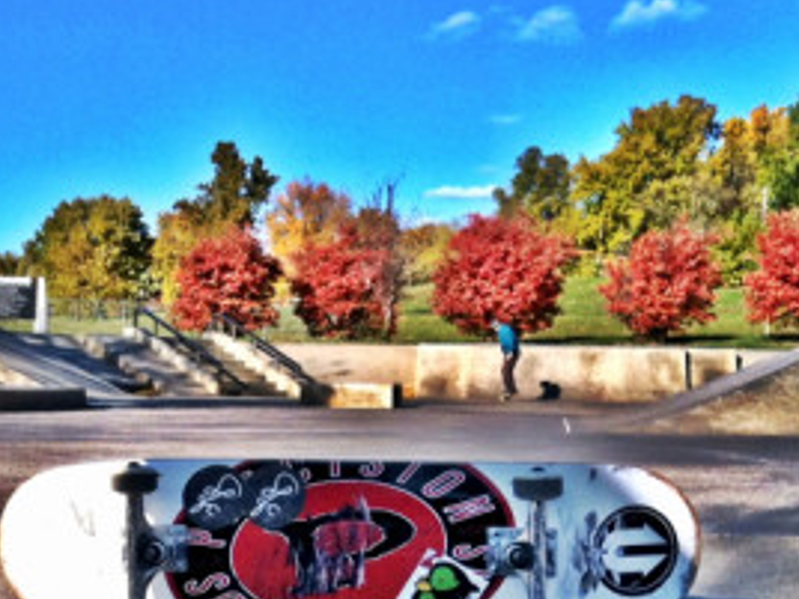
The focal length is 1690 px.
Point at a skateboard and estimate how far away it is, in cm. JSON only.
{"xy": [353, 549], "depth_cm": 192.7}
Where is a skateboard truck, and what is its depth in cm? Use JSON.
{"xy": [144, 552], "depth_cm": 190.5}
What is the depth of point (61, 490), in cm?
196.7
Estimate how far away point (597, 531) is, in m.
1.933
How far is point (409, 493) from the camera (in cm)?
194.1
